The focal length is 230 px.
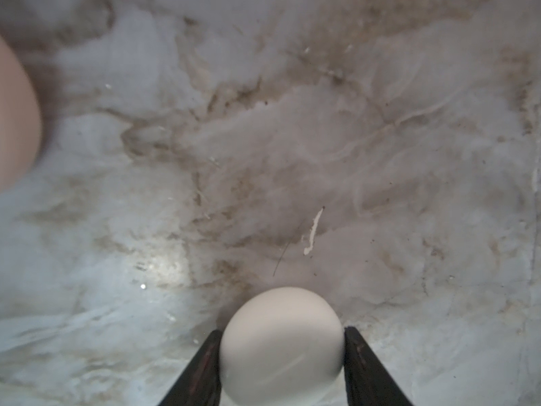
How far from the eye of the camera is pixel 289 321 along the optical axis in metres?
0.08

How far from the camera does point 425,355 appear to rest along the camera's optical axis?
0.12 m

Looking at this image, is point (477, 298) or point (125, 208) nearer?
point (125, 208)

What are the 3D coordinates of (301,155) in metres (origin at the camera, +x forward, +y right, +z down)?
(0.082, 0.011, -0.016)

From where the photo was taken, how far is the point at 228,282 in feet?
0.30

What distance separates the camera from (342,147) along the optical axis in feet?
0.27

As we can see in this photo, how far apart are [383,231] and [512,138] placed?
0.06 metres

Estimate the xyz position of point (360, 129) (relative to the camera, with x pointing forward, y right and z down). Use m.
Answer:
(0.082, 0.033, -0.025)

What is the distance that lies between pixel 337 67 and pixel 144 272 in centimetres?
9.5

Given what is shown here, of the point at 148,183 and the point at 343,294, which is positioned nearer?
the point at 148,183

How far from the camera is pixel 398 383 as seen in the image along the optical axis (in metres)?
0.12

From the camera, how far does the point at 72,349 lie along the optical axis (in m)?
0.09

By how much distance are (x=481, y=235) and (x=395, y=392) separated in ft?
0.27

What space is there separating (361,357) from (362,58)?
3.68 inches

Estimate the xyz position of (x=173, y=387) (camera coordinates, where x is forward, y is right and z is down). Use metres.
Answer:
(0.066, -0.028, 0.051)

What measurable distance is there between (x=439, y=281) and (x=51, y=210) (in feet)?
0.51

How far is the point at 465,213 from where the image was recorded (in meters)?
0.10

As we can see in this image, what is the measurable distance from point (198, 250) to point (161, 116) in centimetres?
4.4

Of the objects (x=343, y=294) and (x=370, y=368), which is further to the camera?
(x=343, y=294)

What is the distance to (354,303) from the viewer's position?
0.10 meters

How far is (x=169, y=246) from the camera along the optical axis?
0.09 m
